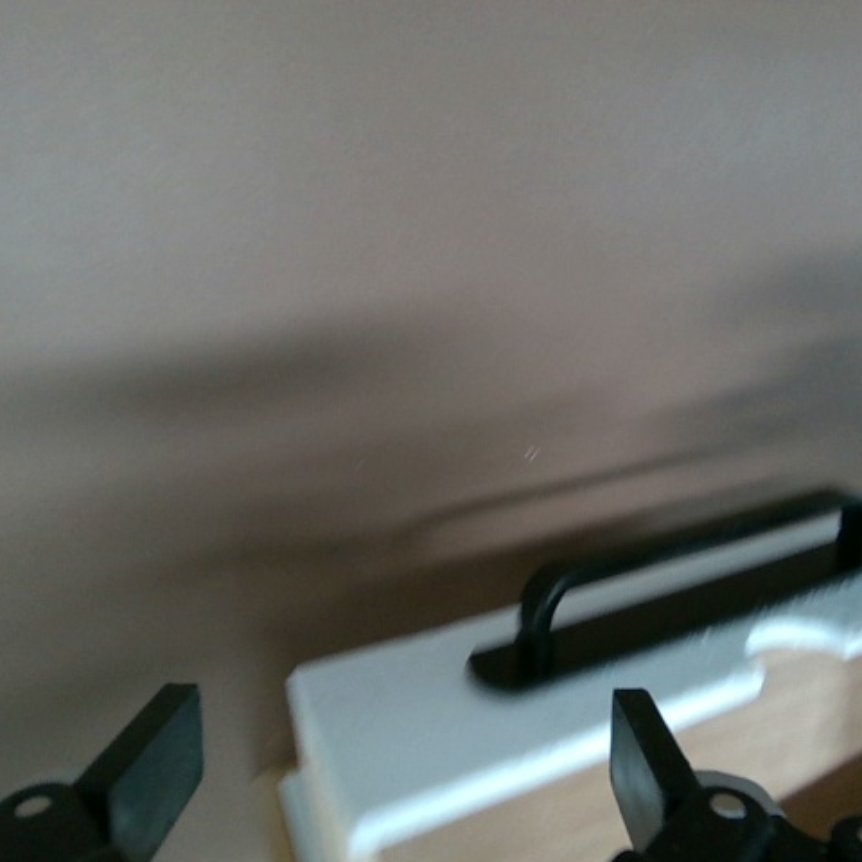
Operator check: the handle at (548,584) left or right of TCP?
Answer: right
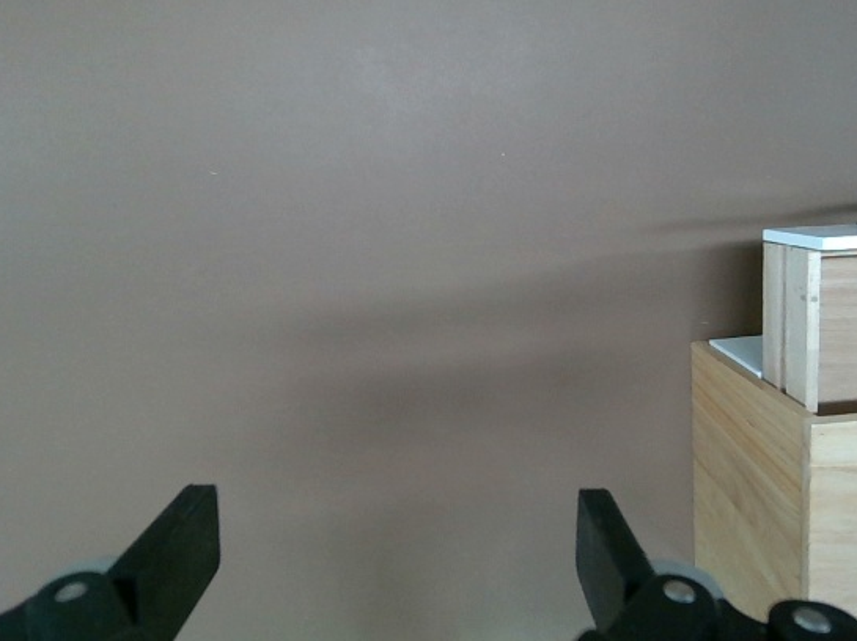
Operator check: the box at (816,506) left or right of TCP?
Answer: right
